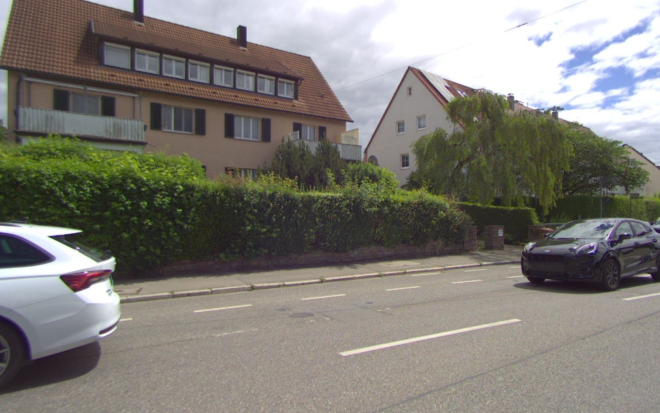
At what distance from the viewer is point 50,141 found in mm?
13488

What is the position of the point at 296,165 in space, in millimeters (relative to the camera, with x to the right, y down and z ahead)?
(-1411, -1669, 16173)

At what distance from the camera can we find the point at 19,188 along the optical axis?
7.69 metres

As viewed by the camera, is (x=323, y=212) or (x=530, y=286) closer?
(x=530, y=286)

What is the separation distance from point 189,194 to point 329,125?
1645 centimetres

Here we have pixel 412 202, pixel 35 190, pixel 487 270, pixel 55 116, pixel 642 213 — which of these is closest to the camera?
pixel 35 190

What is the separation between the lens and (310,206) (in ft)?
37.3

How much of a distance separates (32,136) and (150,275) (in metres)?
9.74

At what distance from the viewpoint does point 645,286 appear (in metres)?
8.07

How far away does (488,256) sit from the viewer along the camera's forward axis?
45.3ft

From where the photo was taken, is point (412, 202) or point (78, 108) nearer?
point (412, 202)

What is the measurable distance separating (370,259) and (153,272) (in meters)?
6.36

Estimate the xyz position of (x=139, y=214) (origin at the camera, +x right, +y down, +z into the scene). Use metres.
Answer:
(-4.35, 0.17, 8.84)

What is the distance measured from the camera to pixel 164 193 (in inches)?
359

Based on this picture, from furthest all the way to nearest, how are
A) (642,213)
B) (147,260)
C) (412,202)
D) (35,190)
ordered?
(642,213) > (412,202) > (147,260) > (35,190)

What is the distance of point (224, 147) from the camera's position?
2106 cm

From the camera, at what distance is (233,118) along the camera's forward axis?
2171 cm

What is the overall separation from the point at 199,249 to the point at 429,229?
8.14 meters

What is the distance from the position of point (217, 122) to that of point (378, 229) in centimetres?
1211

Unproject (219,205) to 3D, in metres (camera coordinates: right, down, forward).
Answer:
(-2.86, -0.03, 9.99)

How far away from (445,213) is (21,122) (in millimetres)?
16171

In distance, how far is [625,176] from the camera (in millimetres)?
22629

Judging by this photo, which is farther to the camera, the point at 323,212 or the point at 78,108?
the point at 78,108
